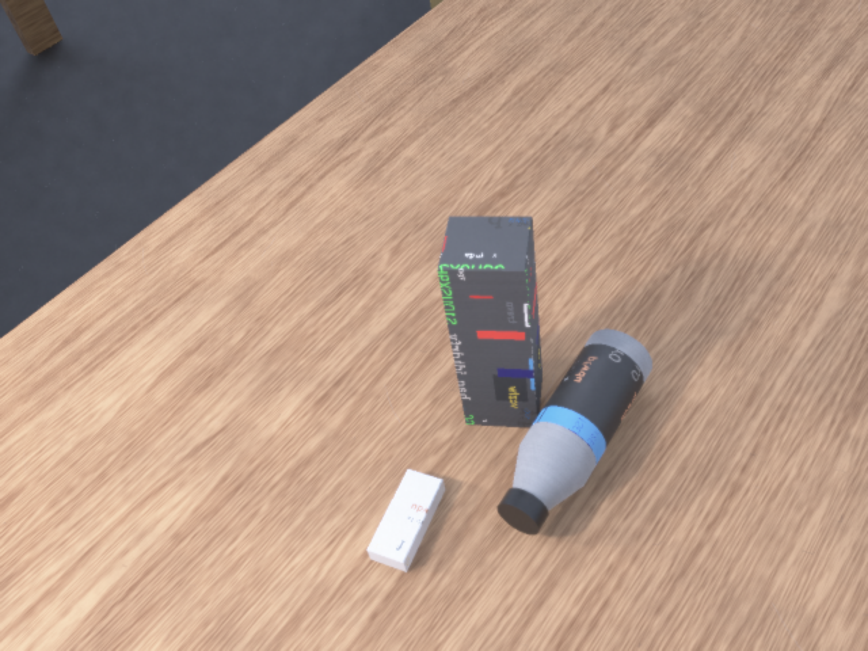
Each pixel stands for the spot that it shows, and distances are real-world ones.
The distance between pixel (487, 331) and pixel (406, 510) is 0.131 m.
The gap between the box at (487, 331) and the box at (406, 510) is 0.054 m.
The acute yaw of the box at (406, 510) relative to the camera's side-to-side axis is 66 degrees.
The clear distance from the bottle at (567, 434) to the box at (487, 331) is 0.006 m.
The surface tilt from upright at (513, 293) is 0 degrees.
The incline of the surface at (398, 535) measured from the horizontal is 0 degrees.
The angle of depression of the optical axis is 48 degrees.
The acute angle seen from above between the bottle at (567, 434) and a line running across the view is 57 degrees.
